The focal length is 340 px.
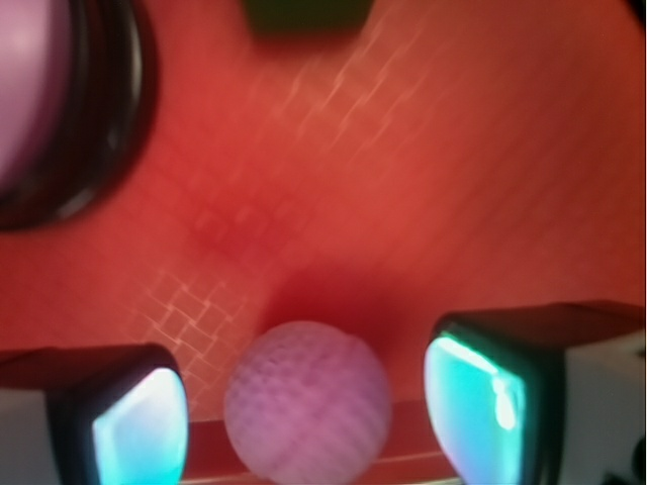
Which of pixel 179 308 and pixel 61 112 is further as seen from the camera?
pixel 179 308

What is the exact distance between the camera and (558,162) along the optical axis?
86mm

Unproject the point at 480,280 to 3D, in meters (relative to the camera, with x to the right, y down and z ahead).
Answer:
(0.049, 0.009, 0.093)

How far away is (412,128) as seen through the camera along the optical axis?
0.085m

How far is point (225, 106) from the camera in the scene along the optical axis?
85 mm

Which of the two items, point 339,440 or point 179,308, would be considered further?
point 179,308

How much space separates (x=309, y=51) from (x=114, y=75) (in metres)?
0.048

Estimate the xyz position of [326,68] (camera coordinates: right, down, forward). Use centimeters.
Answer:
(0.5, -4.5, 8.3)

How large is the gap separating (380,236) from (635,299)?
0.085 m

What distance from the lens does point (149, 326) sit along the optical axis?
0.098 metres

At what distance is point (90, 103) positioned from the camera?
0.240 feet

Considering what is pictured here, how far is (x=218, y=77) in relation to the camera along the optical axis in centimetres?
8.4

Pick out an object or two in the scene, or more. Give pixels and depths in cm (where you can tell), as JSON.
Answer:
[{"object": "ball", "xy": [308, 399]}, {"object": "pink button", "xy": [39, 92], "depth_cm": 6.3}]

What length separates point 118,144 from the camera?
3.33 inches

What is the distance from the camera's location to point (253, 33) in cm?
8.2

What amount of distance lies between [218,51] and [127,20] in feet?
0.075

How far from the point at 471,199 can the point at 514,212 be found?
1.3 centimetres
